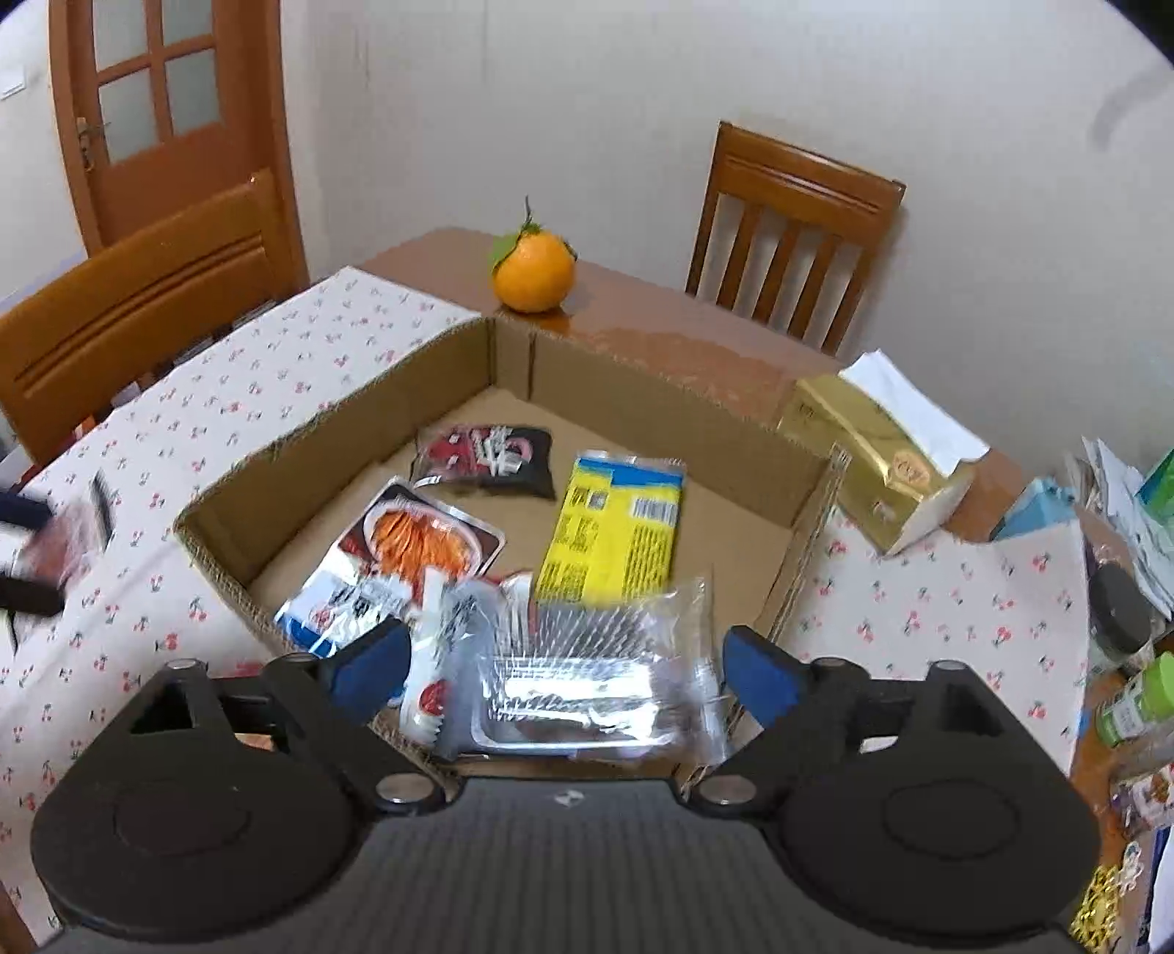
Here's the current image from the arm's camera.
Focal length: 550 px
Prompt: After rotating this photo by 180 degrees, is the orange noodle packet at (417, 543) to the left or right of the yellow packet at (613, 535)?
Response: right

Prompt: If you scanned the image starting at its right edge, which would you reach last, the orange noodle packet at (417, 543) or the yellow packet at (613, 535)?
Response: the orange noodle packet

